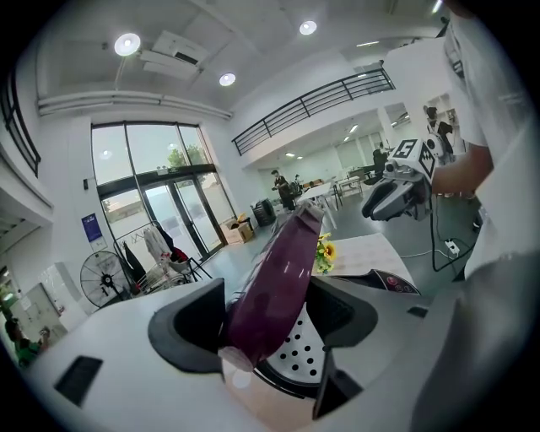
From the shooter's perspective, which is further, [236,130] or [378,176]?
[236,130]

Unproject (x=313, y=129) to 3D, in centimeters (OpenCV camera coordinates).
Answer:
(157.2, -291.3, 365.4)

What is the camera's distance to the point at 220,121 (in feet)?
14.986

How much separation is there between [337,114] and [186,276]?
6.119 m

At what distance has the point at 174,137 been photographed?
3.112m

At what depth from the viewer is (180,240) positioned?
9.490 ft

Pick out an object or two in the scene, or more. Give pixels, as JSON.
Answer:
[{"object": "lid", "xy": [278, 271]}]

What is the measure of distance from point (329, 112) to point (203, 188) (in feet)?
15.700

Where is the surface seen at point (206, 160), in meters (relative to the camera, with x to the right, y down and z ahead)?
(-2.152, -1.988, 4.106)

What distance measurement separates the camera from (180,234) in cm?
292.3

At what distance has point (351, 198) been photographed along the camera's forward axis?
3.649 m

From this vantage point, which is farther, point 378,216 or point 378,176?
point 378,176

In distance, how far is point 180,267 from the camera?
1854 mm

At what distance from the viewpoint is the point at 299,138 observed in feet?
13.285

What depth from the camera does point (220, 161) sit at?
4.284 m

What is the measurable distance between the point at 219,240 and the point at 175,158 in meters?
2.889

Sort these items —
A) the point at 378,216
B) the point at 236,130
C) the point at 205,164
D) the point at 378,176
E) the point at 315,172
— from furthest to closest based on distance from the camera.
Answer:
the point at 315,172, the point at 236,130, the point at 205,164, the point at 378,176, the point at 378,216

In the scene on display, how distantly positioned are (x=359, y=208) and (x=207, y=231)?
420.1cm
